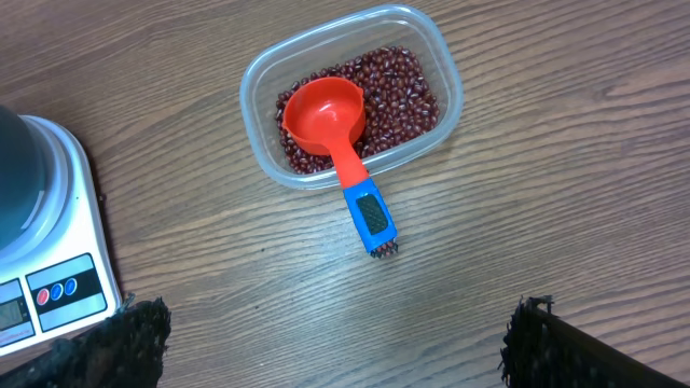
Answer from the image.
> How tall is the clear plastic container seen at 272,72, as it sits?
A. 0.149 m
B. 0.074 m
B.
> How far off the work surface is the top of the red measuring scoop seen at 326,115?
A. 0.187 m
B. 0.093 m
B.
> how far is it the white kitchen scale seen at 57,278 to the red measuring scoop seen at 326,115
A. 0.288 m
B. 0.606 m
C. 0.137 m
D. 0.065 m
A.
